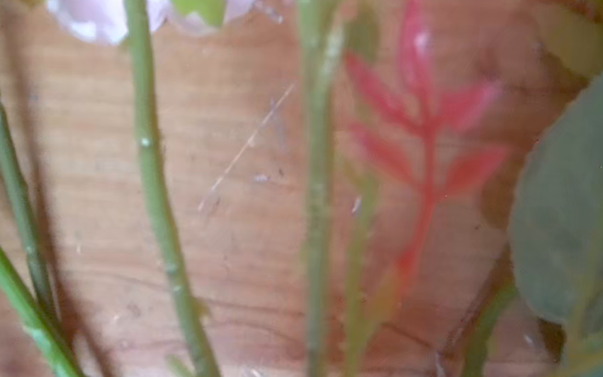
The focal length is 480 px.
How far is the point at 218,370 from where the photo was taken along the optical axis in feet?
0.395

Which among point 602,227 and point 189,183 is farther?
point 189,183

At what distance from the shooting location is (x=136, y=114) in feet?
0.385

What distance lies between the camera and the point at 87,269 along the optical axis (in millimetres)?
121

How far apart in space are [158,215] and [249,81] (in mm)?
39

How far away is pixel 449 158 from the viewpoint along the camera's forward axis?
0.114 m

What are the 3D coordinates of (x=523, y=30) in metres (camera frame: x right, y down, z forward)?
(0.050, -0.033, 0.112)

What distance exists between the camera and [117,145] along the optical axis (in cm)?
11.9

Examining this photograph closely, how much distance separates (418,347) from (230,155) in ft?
0.210

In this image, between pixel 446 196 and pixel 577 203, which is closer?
pixel 577 203

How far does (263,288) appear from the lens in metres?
0.119

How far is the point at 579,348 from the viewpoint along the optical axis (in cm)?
10.2

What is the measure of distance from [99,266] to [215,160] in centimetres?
4.0

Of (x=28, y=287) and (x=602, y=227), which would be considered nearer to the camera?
(x=602, y=227)

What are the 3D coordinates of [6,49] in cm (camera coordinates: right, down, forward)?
(-7.5, -3.3, 11.9)

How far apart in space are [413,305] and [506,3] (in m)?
0.069

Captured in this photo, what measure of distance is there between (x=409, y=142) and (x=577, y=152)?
1.40 inches

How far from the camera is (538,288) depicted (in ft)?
0.316

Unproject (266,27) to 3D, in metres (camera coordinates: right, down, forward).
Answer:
(-0.009, -0.036, 0.116)

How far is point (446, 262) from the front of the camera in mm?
115

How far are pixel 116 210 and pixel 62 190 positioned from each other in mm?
15
